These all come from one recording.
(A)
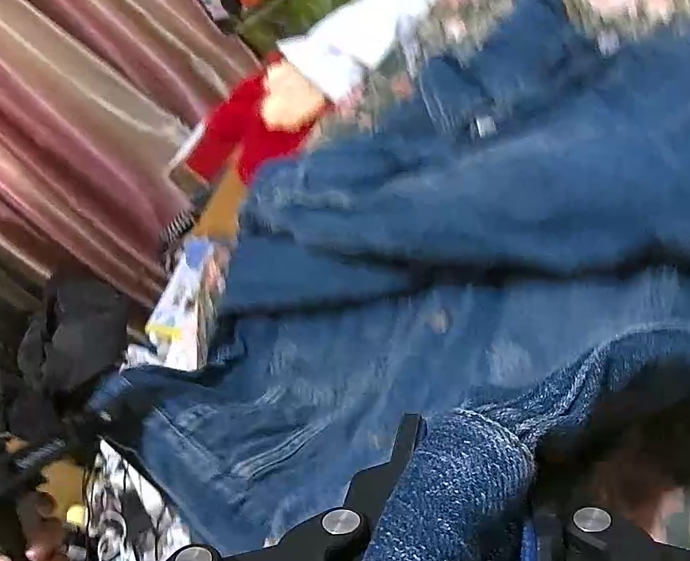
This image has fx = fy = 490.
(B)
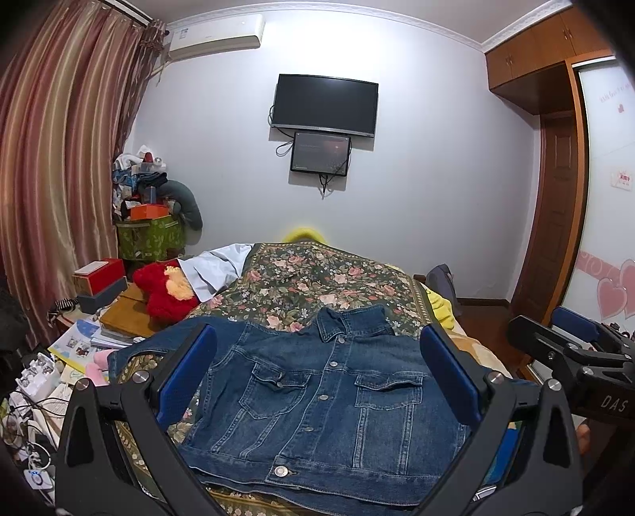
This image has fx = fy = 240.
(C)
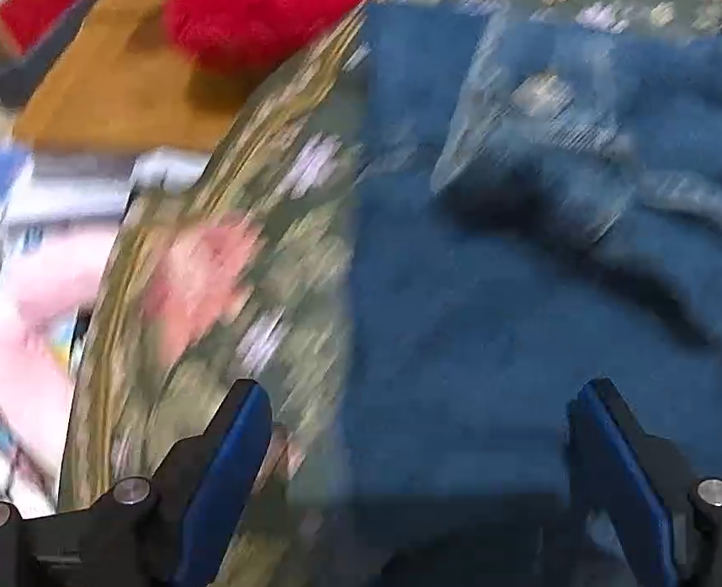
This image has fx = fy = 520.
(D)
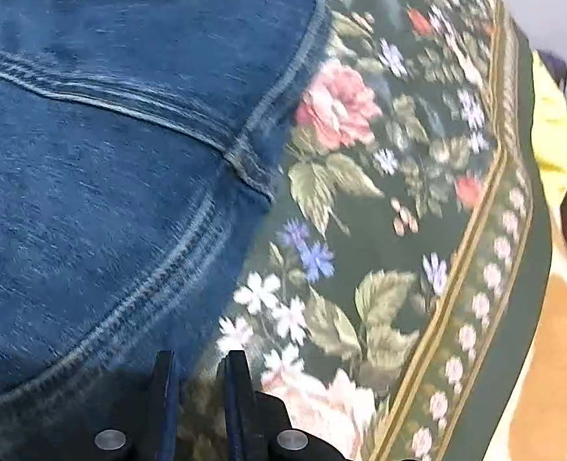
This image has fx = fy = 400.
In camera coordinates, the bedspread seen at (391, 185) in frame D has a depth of 19.6cm.
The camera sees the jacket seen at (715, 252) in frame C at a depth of 13.2cm.
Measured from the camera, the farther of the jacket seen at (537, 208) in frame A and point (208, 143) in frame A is point (208, 143) in frame A.
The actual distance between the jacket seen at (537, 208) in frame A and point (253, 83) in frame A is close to 63.5cm.
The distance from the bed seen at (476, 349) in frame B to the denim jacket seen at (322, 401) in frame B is 42.7cm.
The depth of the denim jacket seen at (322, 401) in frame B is 38.3cm.
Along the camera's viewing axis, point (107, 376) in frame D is 9.6cm out.
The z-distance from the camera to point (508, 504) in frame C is 11.8cm.
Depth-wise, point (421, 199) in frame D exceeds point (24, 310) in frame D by 10.9cm.
